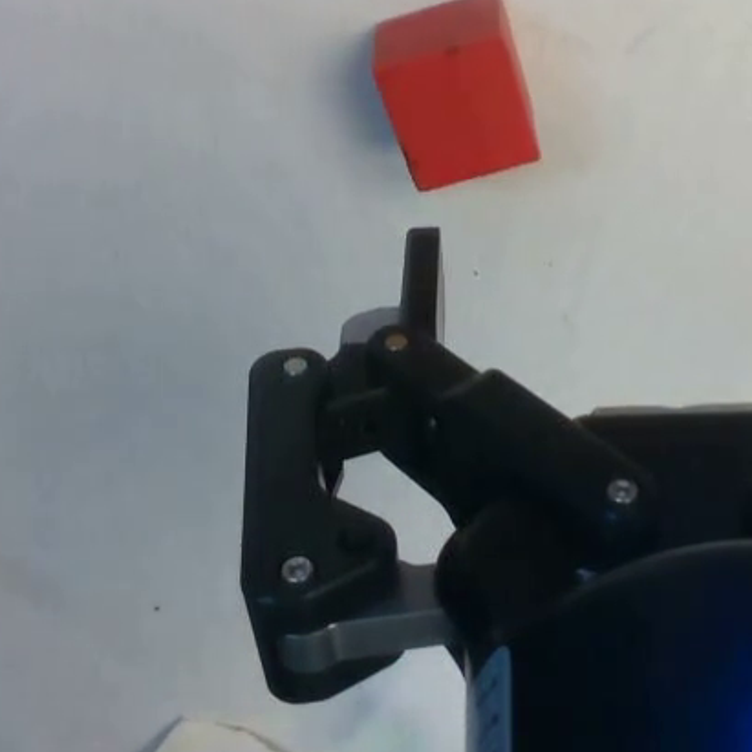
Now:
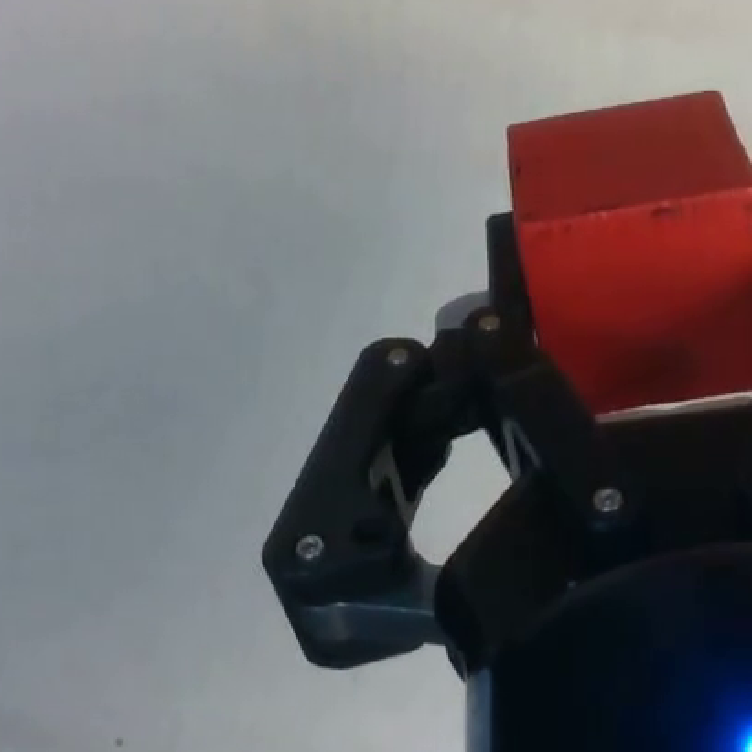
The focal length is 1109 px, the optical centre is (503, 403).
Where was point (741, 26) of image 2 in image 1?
out of view
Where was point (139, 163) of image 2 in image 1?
[205, 3]
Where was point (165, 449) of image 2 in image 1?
[216, 304]
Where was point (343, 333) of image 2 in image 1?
[393, 190]
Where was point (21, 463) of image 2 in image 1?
[77, 312]
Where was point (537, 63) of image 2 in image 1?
out of view
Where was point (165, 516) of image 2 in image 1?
[213, 375]
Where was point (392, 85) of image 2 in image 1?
out of view
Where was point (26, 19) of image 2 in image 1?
out of view
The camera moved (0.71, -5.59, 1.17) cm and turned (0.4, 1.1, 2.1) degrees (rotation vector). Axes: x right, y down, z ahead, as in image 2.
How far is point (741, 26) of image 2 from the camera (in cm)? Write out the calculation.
In image 1: out of view, so can't triangulate
Estimated depth ≈ 39.7 cm
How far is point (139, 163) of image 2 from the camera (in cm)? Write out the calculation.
In image 1: (205, 3)
Lens distortion: small
Corrected for the turn = (205, 3) rotated by (-0.4, -1.1, -2.1) degrees = (168, 21)
Disparity in y = 21 - 163 = -142 px
Pixels from centre = 21 - 403 = -382 px
Depth = (focal length · move down - pixels from centre · move ahead) / disparity = (1109 · (-5.59) - (-382) · 1.17) / (-142) = (-6199.31 - (-446.94)) / (-142) = -5752.37 / (-142) = 40.5 cm
